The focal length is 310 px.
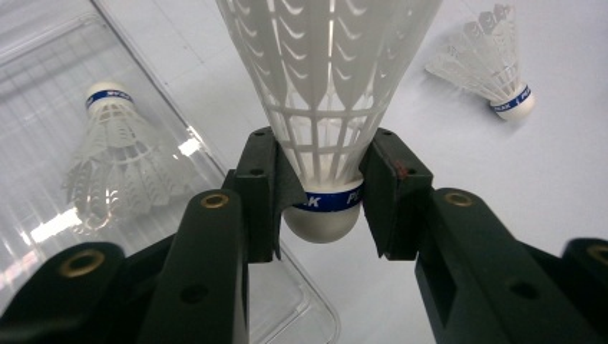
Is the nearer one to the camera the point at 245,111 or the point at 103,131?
the point at 103,131

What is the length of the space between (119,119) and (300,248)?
0.131 meters

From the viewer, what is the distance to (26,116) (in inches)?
7.89

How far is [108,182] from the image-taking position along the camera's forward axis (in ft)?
0.620

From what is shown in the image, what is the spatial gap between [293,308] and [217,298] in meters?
0.156

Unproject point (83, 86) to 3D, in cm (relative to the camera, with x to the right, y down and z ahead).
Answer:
(-14.9, -5.8, 20.9)

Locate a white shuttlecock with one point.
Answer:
(326, 108)

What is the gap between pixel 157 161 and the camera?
7.78 inches

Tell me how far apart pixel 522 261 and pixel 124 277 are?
0.077m

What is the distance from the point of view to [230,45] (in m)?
0.229

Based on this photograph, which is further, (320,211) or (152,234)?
(152,234)

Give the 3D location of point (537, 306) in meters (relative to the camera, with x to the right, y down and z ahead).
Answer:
(0.038, 0.022, 0.050)

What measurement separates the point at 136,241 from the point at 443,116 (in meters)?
0.232

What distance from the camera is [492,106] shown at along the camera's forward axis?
0.236 metres

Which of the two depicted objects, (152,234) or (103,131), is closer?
(103,131)

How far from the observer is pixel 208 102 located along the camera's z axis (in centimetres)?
21.7

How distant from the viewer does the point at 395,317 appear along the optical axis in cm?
20.1

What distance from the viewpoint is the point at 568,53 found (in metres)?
0.265
